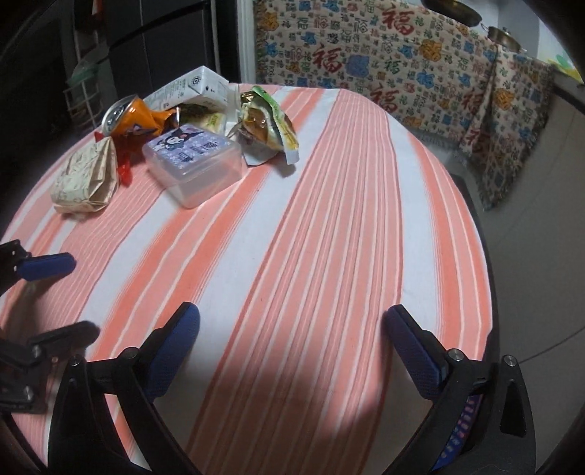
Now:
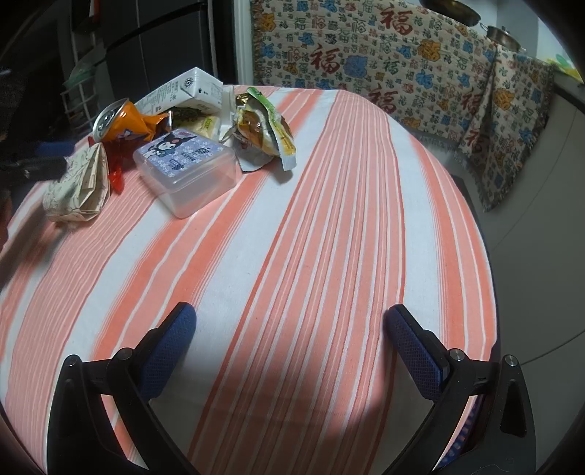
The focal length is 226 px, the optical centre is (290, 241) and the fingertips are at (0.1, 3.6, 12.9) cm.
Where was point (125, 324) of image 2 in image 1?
[134, 306]
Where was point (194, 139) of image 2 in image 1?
[202, 134]
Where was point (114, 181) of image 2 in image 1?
[123, 174]
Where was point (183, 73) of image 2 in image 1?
[190, 72]
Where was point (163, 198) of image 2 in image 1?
[171, 190]
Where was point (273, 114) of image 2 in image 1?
[277, 111]
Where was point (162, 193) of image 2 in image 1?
[171, 185]
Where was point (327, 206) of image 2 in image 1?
[328, 197]
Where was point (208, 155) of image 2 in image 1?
[216, 148]
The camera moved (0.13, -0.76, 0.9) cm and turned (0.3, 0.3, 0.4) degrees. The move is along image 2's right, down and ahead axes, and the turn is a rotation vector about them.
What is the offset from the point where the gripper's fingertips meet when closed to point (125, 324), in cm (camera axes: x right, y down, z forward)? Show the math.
Match in image 1: (134, 306)
Lens distortion: too large to triangulate
Depth by eye ≈ 10.3 cm
Right of the camera ≈ -10.0 cm
Down from the camera ≈ 5.0 cm
From the fingertips = (right, down, depth) - fingertips = (-10.0, 5.0, 10.3) - (0.1, 3.6, 12.9) = (-10.1, 1.4, -2.6) cm
Between the fingers? no
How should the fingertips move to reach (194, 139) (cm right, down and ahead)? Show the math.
Match in image 1: (202, 134)
Lens distortion: too large to triangulate
Depth by eye ≈ 16.7 cm
Right of the camera ≈ -8.2 cm
Down from the camera ≈ -8.8 cm
From the fingertips = (right, down, depth) - fingertips = (-8.2, -8.8, 16.7) - (0.1, 3.6, 12.9) = (-8.3, -12.4, 3.8) cm
Between the fingers? no
